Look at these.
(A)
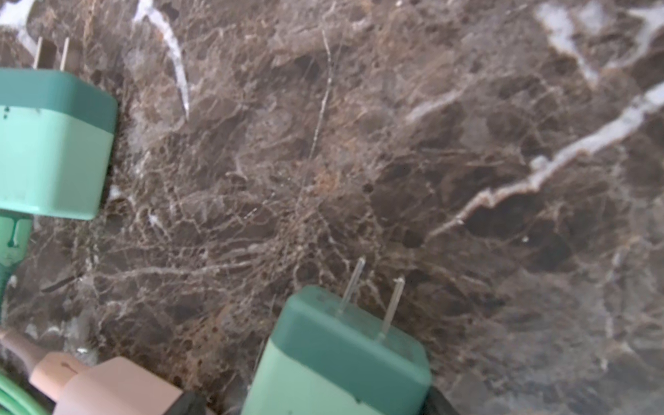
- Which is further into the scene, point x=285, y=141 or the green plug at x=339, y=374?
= point x=285, y=141
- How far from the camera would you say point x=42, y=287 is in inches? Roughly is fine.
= 5
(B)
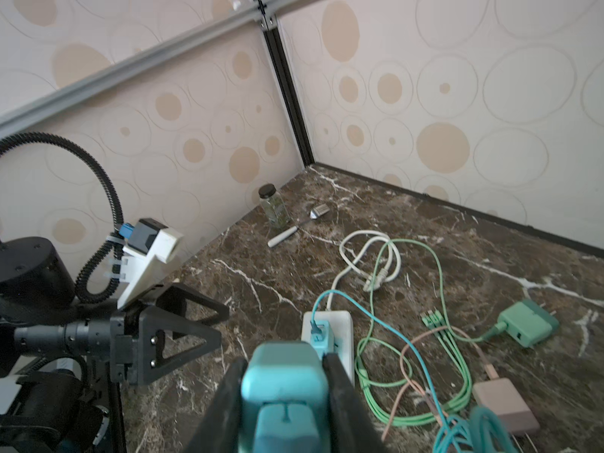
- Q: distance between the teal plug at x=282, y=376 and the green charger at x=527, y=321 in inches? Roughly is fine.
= 16
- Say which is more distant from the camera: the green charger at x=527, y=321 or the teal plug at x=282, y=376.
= green charger
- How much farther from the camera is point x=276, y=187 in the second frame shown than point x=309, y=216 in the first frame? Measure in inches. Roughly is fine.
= 30
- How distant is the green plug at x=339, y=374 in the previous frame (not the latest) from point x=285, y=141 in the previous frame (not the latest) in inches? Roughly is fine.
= 3
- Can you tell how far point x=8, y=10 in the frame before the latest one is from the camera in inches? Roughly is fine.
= 6
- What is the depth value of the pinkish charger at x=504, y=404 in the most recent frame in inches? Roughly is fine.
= 12
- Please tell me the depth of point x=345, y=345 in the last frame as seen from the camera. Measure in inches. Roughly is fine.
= 15
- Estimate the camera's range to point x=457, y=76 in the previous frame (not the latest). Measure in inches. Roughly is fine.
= 4
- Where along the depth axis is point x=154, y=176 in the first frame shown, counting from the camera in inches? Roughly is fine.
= 5
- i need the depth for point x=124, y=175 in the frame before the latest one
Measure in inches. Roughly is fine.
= 5
